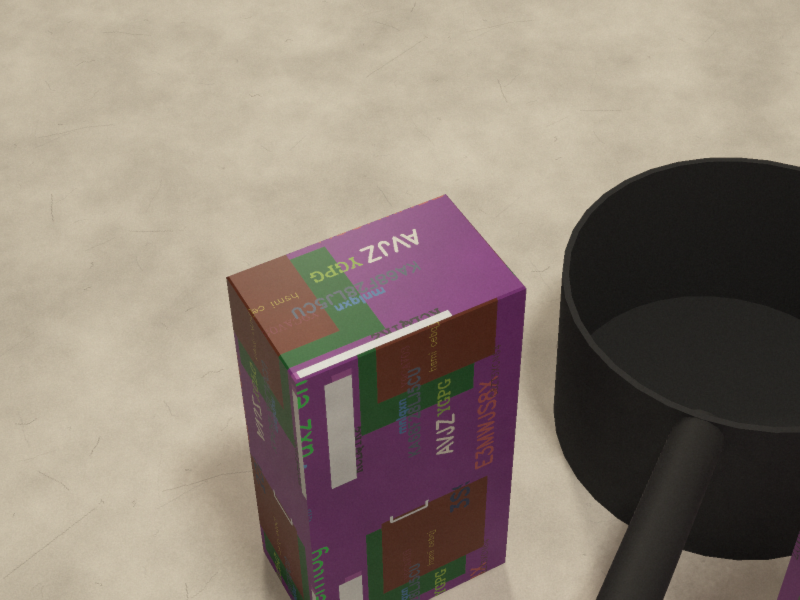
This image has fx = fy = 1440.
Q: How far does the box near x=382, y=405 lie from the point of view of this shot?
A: 20.6 in
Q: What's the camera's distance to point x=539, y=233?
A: 31.4 in
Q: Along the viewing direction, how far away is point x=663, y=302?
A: 29.7 in
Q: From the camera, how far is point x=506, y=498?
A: 24.1 in
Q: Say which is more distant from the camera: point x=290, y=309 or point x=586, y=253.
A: point x=586, y=253
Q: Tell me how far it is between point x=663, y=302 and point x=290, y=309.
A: 11.8 in
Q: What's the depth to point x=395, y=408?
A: 20.8 in
